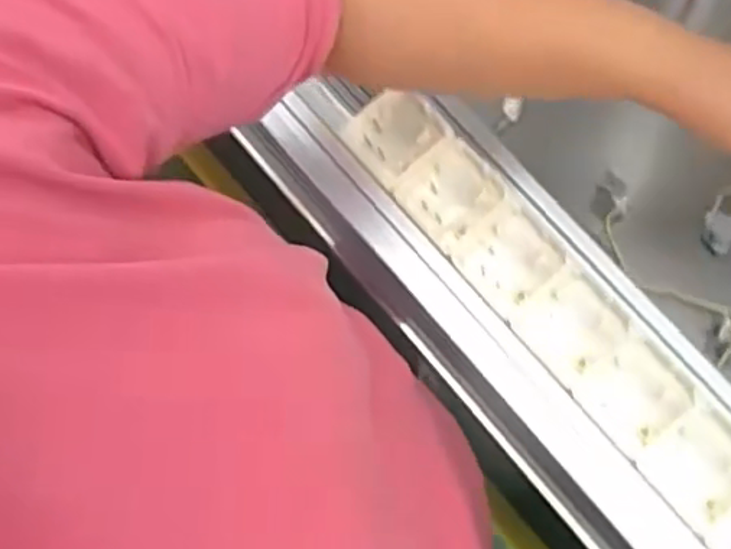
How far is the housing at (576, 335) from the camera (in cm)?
46.6
